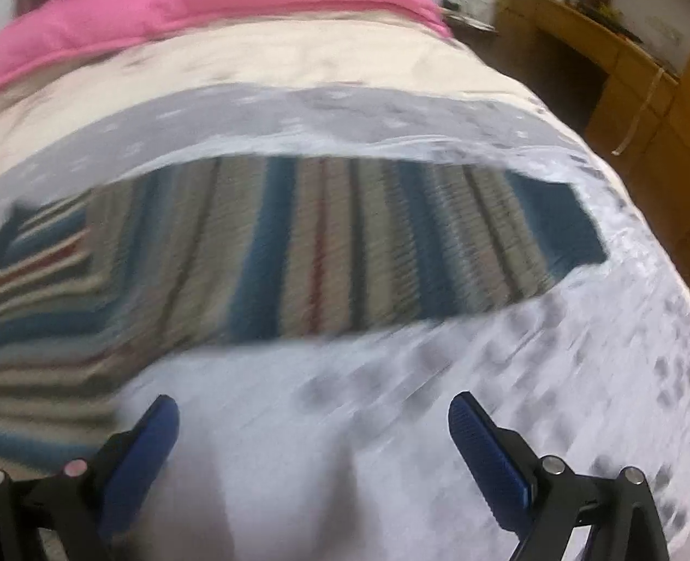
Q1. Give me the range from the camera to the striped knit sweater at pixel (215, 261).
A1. Approximately 20.4 cm.

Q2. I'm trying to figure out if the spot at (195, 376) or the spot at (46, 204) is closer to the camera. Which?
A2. The spot at (195, 376).

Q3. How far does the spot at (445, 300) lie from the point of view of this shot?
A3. Approximately 21.0 cm.

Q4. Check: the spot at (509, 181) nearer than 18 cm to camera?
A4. No.

